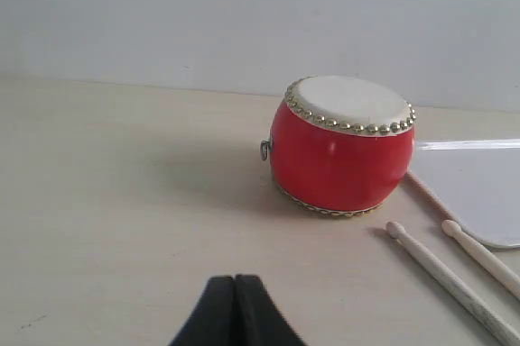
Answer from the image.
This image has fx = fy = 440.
**Which way must you shift to be aligned with the drum: left or right?
Options: left | right**
right

**What's the remaining forward stroke to the drum?
Options: 27.3 centimetres | 13.6 centimetres**
27.3 centimetres

**For alignment with the drumstick at (452, 284), would you move the gripper left or right?
Options: left | right**
right

